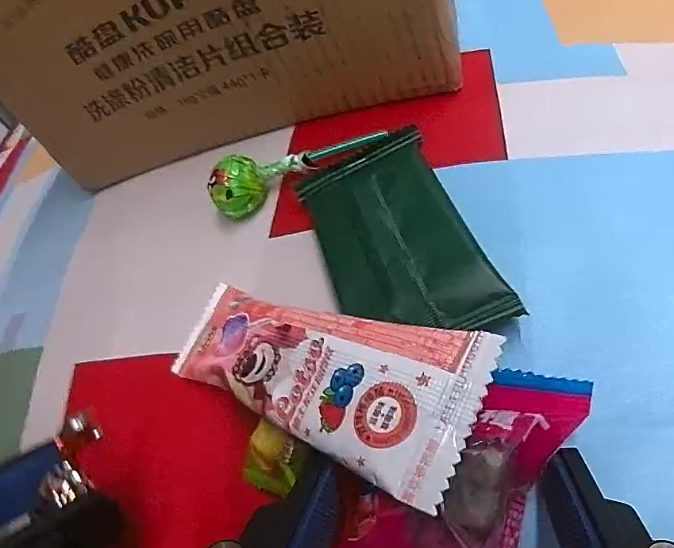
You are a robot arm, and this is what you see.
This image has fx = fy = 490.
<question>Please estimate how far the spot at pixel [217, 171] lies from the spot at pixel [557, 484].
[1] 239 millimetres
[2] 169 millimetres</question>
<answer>[2]</answer>
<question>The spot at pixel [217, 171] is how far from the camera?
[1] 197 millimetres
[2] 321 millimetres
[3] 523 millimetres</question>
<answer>[1]</answer>
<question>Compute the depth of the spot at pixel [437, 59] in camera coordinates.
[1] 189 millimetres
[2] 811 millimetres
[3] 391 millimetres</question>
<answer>[1]</answer>
